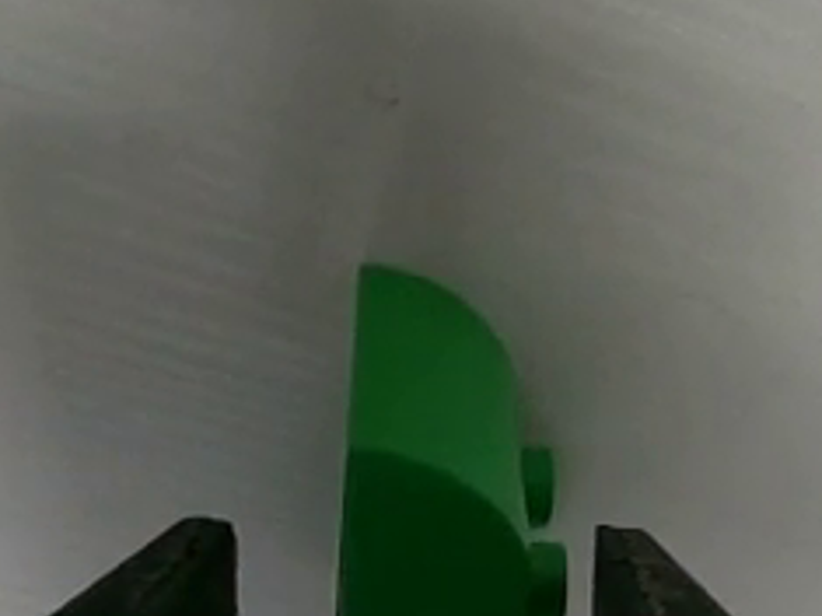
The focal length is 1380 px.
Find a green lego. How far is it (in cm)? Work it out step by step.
Location: (431, 530)
Edges: (342, 519), (544, 529)
Apparent size = sqrt((544 - 342)^2 + (529 - 519)^2) = 202 px
Real size: about 2.0 cm
Distance from the camera = focal length * real size / apparent size = 1380 * 2.0 / 202 = 13.7 cm
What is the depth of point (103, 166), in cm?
14.3
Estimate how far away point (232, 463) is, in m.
0.167
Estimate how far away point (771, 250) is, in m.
0.150
